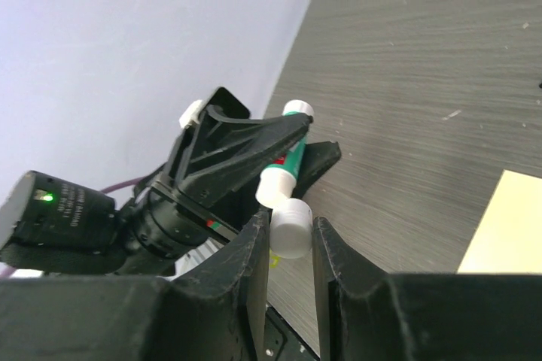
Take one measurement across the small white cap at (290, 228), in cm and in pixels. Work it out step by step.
Real size ≈ 2.7 cm
Endpoints: (290, 198), (290, 258)
Size in pixels = 258 − 198 = 60 px
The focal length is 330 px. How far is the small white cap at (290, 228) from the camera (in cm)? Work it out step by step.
Depth = focal length × real size ÷ size in pixels = 330 × 2.7 ÷ 60 = 14.9 cm
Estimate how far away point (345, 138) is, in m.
0.535
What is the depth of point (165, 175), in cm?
19.1
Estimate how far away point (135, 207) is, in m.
0.238
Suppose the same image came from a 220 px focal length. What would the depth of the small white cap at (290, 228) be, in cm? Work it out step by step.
Depth = focal length × real size ÷ size in pixels = 220 × 2.7 ÷ 60 = 9.9 cm
